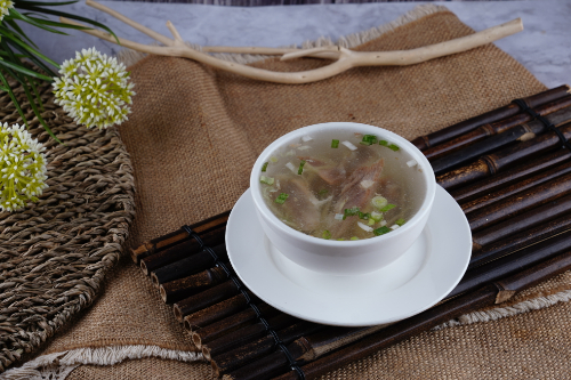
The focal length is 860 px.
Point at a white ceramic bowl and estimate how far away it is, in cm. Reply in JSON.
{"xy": [330, 248], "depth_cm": 52.5}
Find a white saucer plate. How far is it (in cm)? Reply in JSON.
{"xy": [354, 291], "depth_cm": 55.3}
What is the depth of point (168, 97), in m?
0.802
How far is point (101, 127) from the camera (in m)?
0.720
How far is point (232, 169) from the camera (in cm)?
73.6
